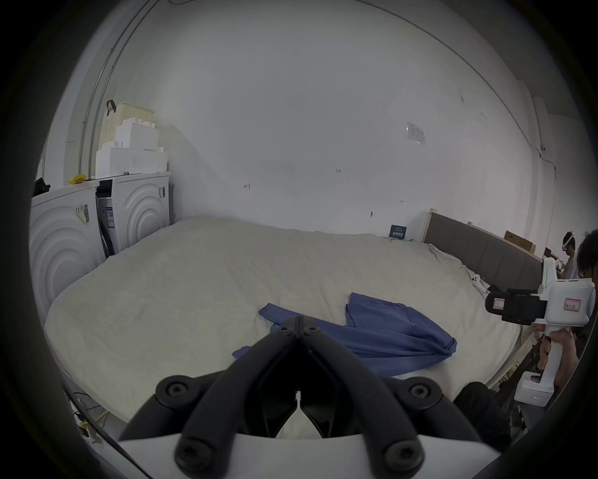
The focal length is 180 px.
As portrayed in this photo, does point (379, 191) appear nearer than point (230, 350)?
No

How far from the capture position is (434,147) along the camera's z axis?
1.180m

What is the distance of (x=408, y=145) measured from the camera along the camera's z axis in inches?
46.18

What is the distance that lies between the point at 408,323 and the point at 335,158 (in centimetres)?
114.6

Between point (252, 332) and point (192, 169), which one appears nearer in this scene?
point (252, 332)

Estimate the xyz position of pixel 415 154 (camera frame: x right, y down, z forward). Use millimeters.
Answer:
(1008, -746, 1202)

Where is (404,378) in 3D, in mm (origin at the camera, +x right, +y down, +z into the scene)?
(238, 313, 271)

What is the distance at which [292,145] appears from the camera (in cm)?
113.8

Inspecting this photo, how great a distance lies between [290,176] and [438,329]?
1205mm

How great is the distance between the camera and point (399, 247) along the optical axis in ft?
3.689

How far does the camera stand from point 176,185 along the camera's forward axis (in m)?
1.139

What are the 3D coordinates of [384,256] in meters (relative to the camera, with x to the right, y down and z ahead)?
(0.492, 0.095, 0.945)

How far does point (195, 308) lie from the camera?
1.297 ft

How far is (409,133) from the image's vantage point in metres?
1.138

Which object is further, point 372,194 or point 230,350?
point 372,194

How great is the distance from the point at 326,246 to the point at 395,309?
0.556 meters

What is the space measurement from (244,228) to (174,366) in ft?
3.005

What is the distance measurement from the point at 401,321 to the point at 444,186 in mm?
1628

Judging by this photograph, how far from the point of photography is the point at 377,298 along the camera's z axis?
0.539 metres

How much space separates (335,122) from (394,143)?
52.5cm

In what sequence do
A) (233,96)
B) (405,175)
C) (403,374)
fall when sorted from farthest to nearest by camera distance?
(405,175)
(233,96)
(403,374)

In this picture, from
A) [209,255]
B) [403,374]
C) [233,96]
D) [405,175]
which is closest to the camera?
[403,374]

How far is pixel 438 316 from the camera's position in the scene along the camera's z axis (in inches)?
18.47
